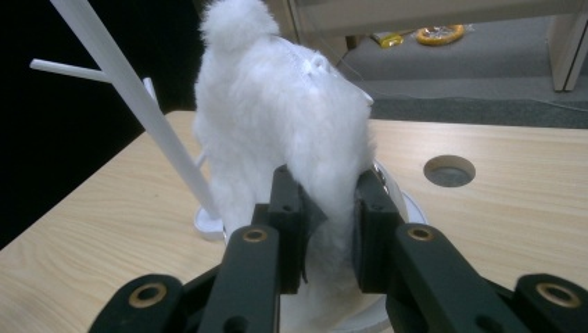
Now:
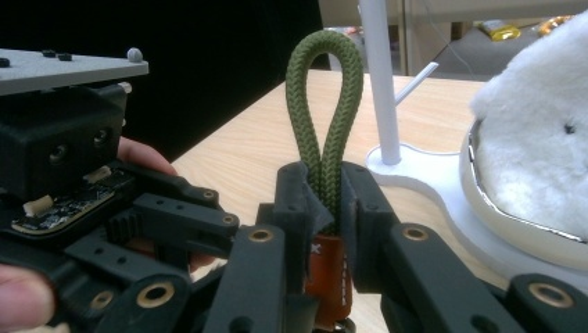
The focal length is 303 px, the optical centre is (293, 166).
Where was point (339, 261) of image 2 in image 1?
out of view
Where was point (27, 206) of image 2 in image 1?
out of view
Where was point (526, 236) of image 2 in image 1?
hidden
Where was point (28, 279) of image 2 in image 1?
out of view
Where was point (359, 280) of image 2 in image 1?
on the gripper
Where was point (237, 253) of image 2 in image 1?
on the gripper
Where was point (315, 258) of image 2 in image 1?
out of view
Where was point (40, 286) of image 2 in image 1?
out of view
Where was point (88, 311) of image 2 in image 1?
out of view
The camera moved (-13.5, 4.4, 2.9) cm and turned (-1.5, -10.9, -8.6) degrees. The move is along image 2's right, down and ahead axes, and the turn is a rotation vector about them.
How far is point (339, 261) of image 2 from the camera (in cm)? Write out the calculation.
Same point in image 1: out of view, so can't triangulate
Depth ≈ 9.1 cm
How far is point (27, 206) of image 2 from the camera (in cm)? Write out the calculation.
Same point in image 1: out of view, so can't triangulate
Depth ≈ 11.6 cm
